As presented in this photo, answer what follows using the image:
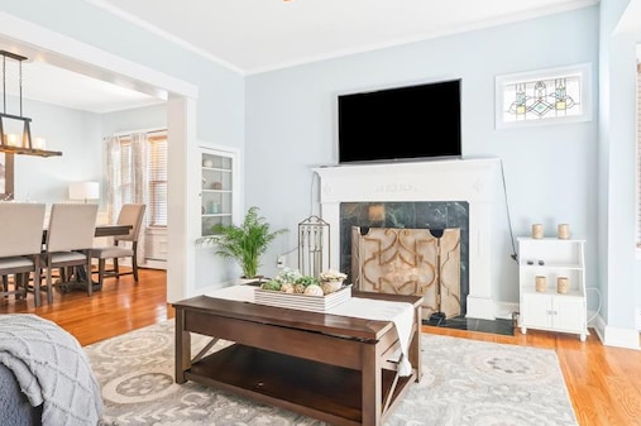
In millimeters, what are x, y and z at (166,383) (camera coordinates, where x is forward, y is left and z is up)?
(2217, 897, -998)

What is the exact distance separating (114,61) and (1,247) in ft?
6.87

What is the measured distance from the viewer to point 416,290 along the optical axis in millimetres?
3713

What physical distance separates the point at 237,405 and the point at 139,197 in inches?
214

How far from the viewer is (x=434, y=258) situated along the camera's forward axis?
3656mm

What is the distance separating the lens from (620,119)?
2.72 metres

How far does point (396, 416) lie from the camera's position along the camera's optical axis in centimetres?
182

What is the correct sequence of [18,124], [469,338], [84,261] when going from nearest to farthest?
[469,338]
[84,261]
[18,124]

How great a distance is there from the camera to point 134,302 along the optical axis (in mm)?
4224

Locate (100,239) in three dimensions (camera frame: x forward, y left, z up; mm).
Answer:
(6723, 3829, -469)

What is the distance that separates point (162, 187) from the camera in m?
6.55

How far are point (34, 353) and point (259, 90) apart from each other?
3.96 meters

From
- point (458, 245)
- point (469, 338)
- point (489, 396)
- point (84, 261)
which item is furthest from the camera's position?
point (84, 261)

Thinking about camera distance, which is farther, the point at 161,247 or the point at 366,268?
the point at 161,247

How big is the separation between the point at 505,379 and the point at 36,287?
454 centimetres

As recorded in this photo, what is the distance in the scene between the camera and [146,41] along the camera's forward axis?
3735 millimetres

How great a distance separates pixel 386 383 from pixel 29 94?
6844 millimetres

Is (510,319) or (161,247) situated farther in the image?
(161,247)

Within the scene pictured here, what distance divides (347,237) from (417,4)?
234cm

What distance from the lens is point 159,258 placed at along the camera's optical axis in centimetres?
651

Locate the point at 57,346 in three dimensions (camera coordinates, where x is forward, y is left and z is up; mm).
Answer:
(1660, 1132, -580)

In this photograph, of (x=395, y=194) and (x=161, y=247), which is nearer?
(x=395, y=194)

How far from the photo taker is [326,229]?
431 centimetres
